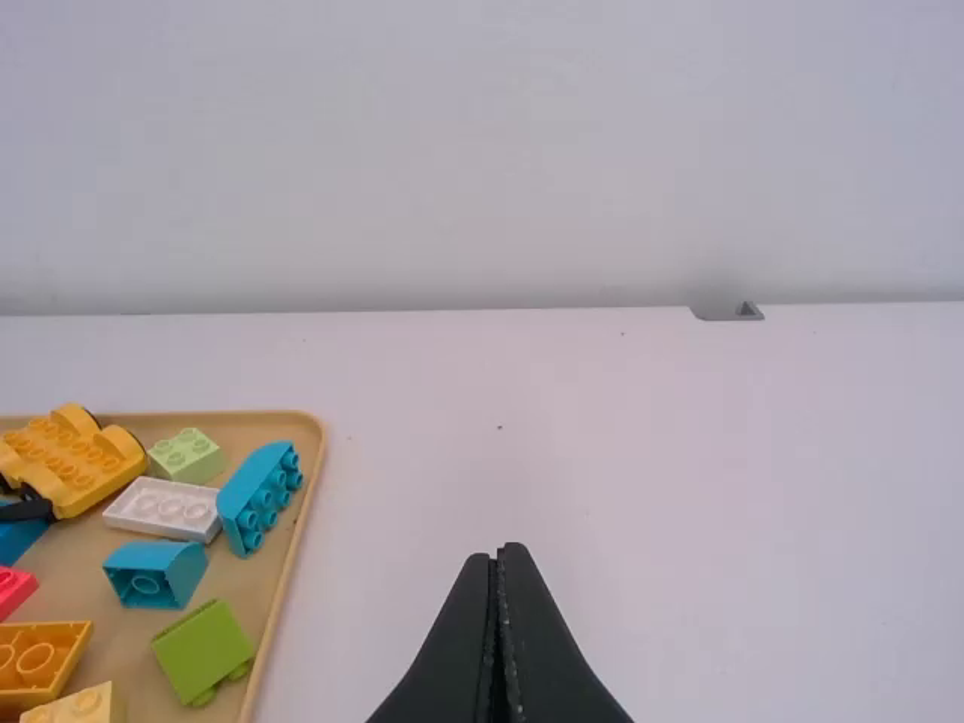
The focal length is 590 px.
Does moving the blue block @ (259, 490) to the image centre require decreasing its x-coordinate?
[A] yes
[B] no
B
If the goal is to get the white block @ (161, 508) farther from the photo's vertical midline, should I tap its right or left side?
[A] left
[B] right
B
